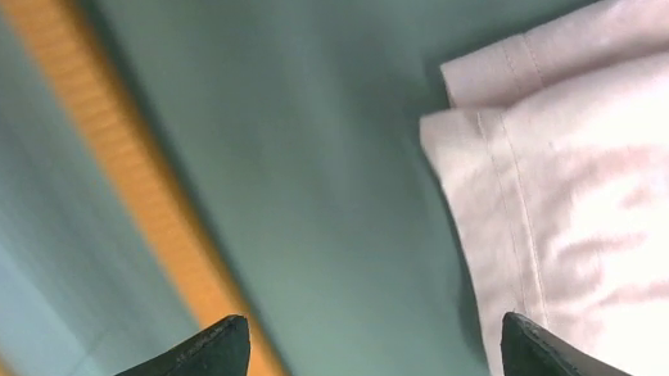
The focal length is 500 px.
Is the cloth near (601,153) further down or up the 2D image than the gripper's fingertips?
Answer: The cloth near (601,153) is further up in the 2D image.
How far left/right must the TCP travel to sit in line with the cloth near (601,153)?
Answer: My estimate is 74 mm right.
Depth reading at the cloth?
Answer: Somewhere near 162 mm.
